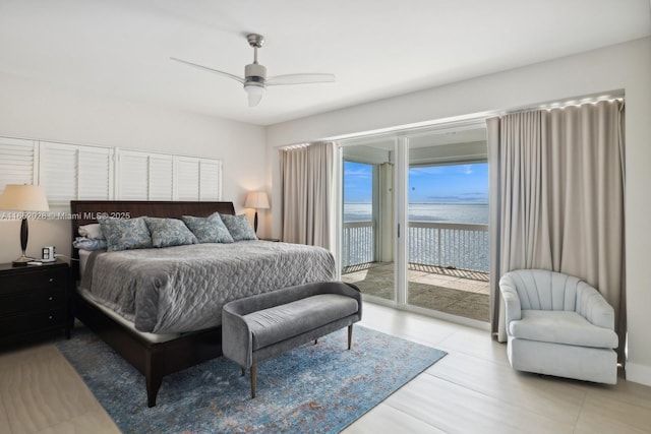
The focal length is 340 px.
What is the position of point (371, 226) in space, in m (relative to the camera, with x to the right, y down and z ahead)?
(0.66, 0.13, 4.93)

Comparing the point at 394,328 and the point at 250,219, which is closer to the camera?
the point at 394,328

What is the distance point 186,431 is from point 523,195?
3406 mm

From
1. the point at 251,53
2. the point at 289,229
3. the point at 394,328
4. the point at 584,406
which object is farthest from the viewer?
the point at 289,229

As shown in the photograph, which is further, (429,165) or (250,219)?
(250,219)

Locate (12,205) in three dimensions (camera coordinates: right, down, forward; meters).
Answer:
(-2.86, -0.10, 3.15)

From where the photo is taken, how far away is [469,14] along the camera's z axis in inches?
94.1

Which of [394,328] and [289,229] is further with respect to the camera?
[289,229]

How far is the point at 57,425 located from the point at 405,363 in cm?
247

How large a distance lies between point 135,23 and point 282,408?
2.92 m

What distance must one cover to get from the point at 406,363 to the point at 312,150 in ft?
11.2

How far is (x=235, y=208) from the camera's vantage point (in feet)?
18.2

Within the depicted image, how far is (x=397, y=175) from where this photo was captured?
445cm

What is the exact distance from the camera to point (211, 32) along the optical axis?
8.69 feet

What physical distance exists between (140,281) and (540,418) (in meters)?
2.82

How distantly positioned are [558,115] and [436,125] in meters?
1.23

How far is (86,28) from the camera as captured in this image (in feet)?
8.52

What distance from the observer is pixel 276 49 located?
9.63 feet

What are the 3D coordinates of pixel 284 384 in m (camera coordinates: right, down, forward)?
(-0.31, 1.27, 2.60)

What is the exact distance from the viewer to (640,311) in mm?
2686

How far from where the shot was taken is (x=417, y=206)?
172 inches

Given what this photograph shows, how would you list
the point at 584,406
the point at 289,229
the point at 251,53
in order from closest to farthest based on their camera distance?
the point at 584,406 → the point at 251,53 → the point at 289,229

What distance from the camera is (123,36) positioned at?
8.87ft
